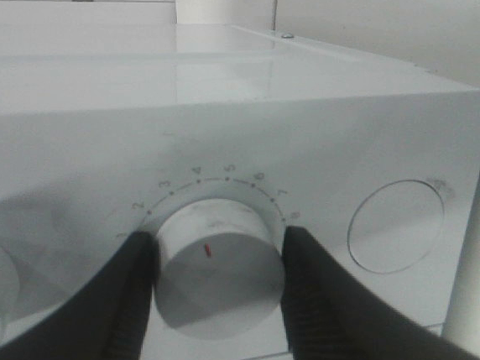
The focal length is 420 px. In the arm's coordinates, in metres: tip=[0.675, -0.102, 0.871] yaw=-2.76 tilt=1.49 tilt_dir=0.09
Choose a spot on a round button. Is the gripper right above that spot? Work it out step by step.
Round button: at (396, 225)
Where the gripper would land: (212, 264)
Offset right in the image ≈ -0.012 m, ignoring height (the point only appears right of the landing spot because of the viewpoint)
Offset up in the image ≈ 0.007 m
Image right, in the arm's axes = (cos(yaw), sin(yaw)) = (cos(-2.76), sin(-2.76)) = (-0.928, -0.372)
Image up, in the arm's axes = (-sin(yaw), cos(yaw)) = (0.372, -0.928)
Move = offset right × image right + offset up × image up = -0.012 × (-0.928, -0.372) + 0.007 × (0.372, -0.928) = (0.014, -0.002) m
New position = tip + move = (0.675, -0.102) + (0.014, -0.002) = (0.689, -0.104) m
Length of the move = √(0.014² + (-0.002)²) = 0.014 m
Lined up (within 0.02 m)? 0.014 < 0.02, so yes
